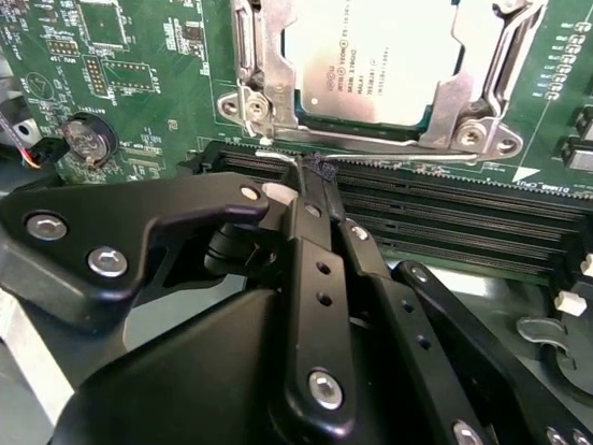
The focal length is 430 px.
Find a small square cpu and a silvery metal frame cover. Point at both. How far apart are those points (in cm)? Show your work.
Small square cpu: at (378, 54), depth ≈ 12.0 cm
Silvery metal frame cover: at (263, 58), depth ≈ 13.2 cm
Gap in the image plane ≈ 3.3 cm
Depth gap = 13.2 - 12.0 = 1.2 cm
Distance = √(gap in the image plane² + depth gap²) = √(3.3² + 1.2²) = 3.5 cm
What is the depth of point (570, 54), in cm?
11.3
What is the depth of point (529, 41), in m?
0.11
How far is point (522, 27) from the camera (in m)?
0.11
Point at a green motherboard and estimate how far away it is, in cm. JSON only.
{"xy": [138, 47], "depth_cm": 15.0}
